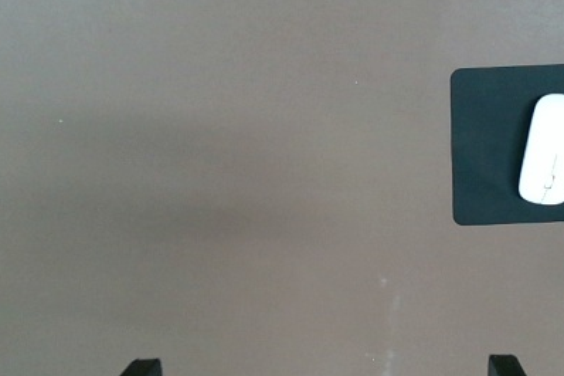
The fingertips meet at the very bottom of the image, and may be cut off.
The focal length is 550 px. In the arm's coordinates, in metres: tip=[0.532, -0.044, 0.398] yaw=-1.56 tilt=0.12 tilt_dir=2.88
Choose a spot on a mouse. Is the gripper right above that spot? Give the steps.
Mouse: pixel (561, 118)
Spot straight below the gripper: (365, 138)
Error right in the image: about 0.192 m
Error up in the image: about 0.020 m
Image right, in the arm's axes = (cos(yaw), sin(yaw)) = (cos(-1.56), sin(-1.56)) = (0.011, -1.000)
Image up, in the arm's axes = (-sin(yaw), cos(yaw)) = (1.000, 0.011)
Move = error right * image right + error up * image up = 0.192 * (0.011, -1.000) + 0.020 * (1.000, 0.011) = (0.022, -0.192) m
New position = tip + move = (0.532, -0.044) + (0.022, -0.192) = (0.554, -0.236) m
Length of the move = sqrt(0.022^2 + (-0.192)^2) = 0.193 m
Lined up (within 0.02 m)? 0.193 >= 0.02, so no
